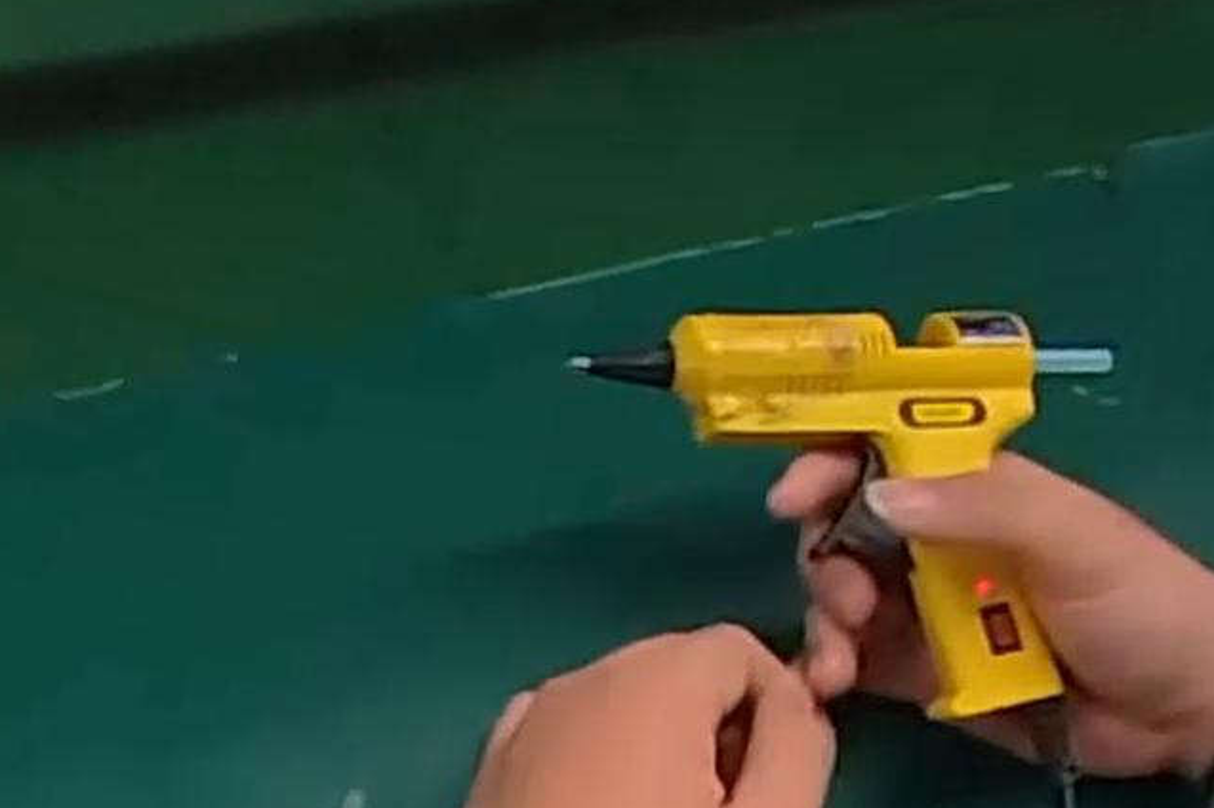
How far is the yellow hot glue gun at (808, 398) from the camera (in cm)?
47.0
